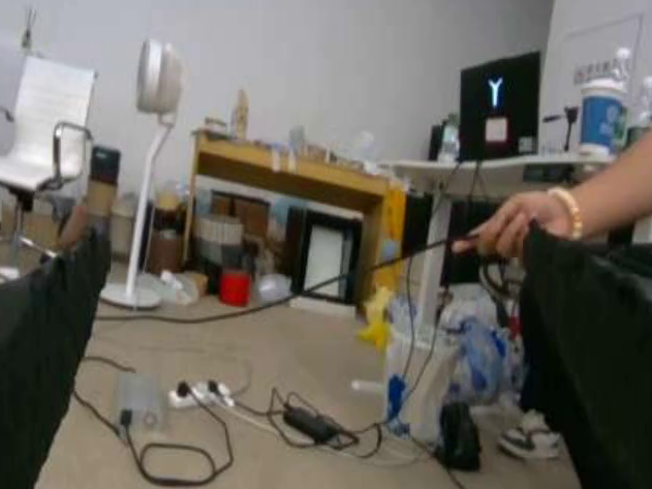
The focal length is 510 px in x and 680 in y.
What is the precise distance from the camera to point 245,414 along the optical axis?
1.573 metres

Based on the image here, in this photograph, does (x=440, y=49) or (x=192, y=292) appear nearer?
(x=192, y=292)

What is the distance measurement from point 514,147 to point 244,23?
9.738 ft

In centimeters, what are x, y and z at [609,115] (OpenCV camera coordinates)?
(64.0, -22.2, 120.9)

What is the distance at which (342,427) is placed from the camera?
168.6 centimetres

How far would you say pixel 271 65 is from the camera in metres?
4.185

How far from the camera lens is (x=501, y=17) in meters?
4.941

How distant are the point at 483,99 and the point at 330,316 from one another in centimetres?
170.1

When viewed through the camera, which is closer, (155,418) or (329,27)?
(155,418)

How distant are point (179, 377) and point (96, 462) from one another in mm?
601

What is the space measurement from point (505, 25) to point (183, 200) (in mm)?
3413

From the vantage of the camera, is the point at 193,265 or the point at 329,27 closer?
the point at 193,265

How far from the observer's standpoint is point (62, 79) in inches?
106.35

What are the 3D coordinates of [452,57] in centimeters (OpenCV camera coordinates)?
(115.3, -130.5, 478.4)

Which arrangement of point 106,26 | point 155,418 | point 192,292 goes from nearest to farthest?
point 155,418 → point 192,292 → point 106,26

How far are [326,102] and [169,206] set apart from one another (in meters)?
1.739

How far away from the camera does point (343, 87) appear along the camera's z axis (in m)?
4.414

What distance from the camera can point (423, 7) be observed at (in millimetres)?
4651

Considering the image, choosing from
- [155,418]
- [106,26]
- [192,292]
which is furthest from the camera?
[106,26]

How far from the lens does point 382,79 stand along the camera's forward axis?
14.894ft

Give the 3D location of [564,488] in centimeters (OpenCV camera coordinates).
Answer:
(75.5, 58.3, 167.4)

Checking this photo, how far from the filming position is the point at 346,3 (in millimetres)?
4381

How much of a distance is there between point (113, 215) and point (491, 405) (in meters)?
2.485
